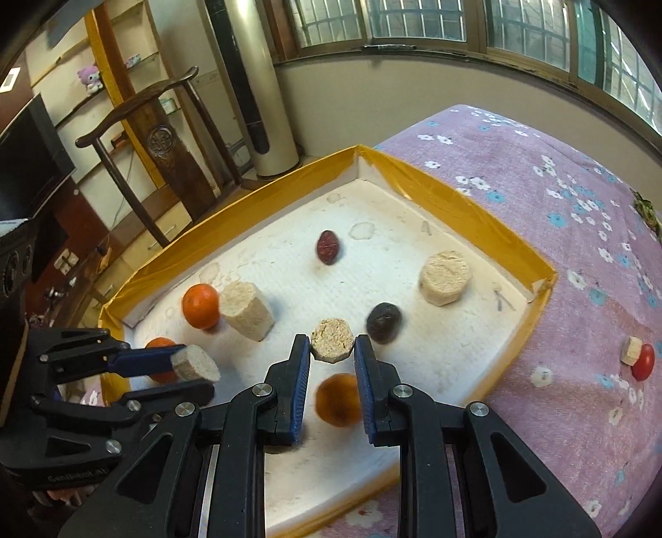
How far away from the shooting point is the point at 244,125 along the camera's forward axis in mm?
1448

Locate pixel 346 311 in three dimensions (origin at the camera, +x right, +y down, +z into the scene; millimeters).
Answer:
(13, 25, 179)

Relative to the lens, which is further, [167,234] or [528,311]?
[167,234]

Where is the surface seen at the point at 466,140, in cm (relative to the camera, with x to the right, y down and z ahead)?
(21.9, -21.6, 31.9)

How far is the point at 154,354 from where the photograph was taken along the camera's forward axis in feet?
0.404

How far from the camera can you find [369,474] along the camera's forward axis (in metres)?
0.113

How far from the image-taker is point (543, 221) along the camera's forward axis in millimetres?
202

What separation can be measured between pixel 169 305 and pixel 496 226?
0.940 ft

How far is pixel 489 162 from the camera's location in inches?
10.84

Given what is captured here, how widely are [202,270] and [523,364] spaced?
278 millimetres

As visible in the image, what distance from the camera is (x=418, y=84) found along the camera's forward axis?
928 mm

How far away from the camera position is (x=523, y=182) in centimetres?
24.3

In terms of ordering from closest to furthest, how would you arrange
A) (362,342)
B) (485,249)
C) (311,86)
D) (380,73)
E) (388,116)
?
(362,342), (485,249), (380,73), (388,116), (311,86)

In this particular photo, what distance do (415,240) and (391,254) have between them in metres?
0.027

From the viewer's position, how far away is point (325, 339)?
11.7 centimetres

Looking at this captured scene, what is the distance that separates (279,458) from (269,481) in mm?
19

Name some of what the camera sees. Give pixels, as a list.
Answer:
- small red fruit [644, 361]

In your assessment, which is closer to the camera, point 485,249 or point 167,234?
point 485,249
